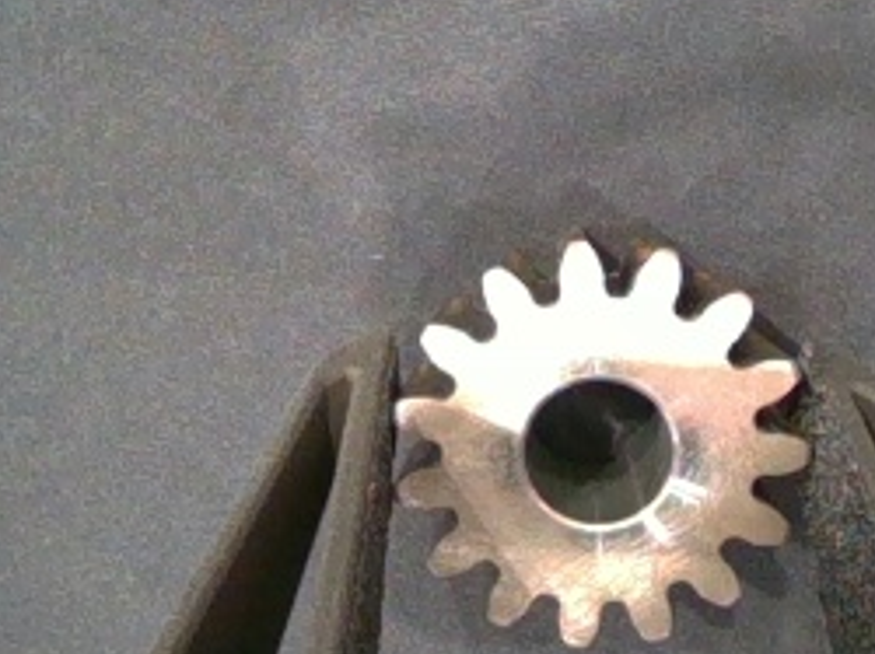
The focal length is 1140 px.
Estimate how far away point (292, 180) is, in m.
0.131
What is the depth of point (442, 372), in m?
0.126
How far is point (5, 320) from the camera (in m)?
0.137
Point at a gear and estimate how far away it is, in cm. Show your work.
Pixel: (593, 431)
Opposite edges: (440, 450), (790, 434)
Apparent span = √((790 - 440)² + (450 - 434)²) = 350 px
Real span ≈ 3.7 cm
Depth = focal length · real span / apparent span = 1140 · 3.7 / 350 = 12.1 cm
